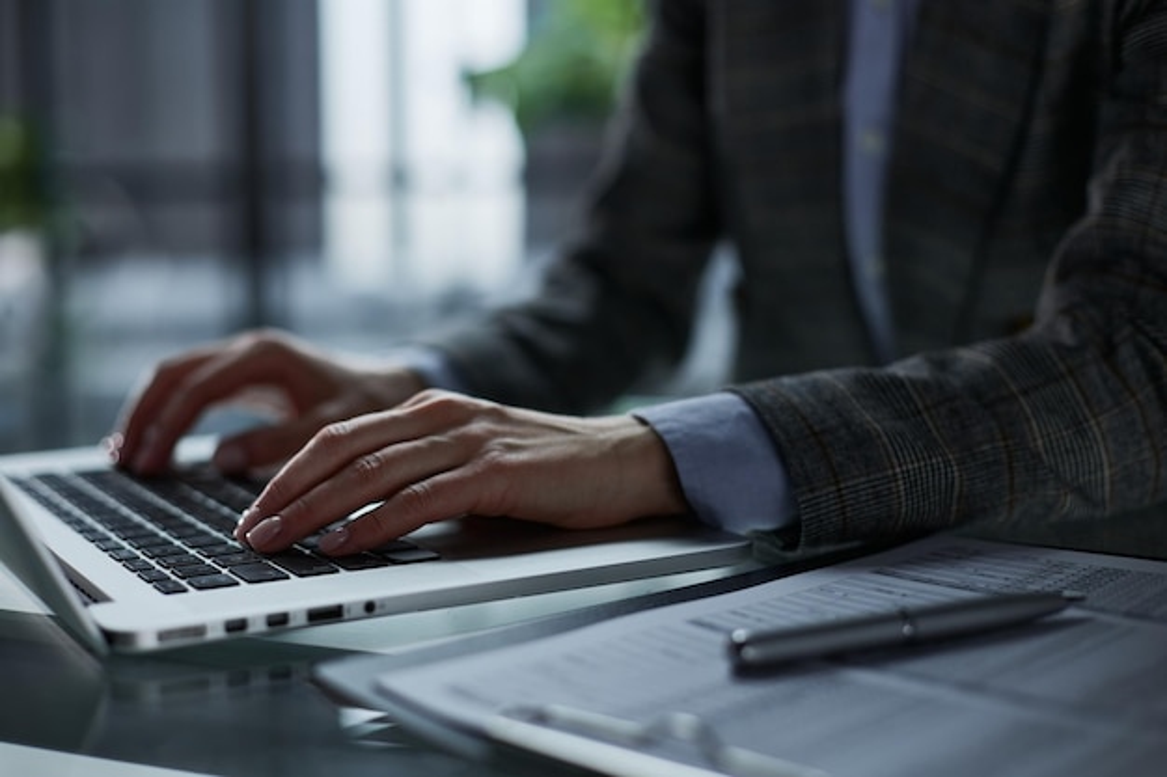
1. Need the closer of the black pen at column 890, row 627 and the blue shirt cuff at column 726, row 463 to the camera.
the black pen
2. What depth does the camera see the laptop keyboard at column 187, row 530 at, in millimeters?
802 millimeters
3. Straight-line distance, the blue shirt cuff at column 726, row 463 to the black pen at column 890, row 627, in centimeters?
15.6 centimeters
